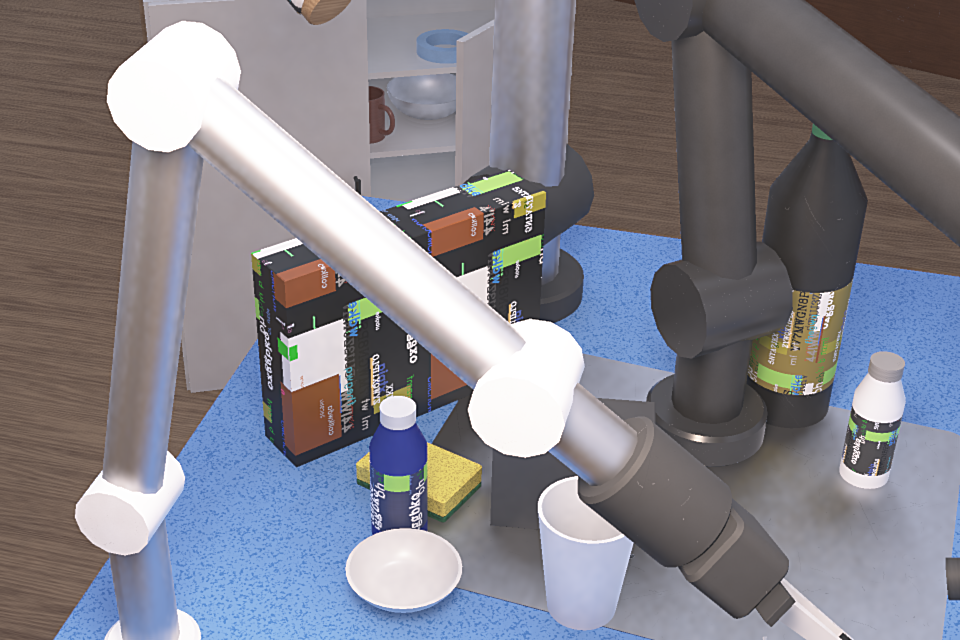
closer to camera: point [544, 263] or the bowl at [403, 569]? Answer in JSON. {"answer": "bowl at [403, 569]"}
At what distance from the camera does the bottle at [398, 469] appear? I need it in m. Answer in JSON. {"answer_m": 1.19}
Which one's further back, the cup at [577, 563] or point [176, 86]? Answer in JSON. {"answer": "cup at [577, 563]"}
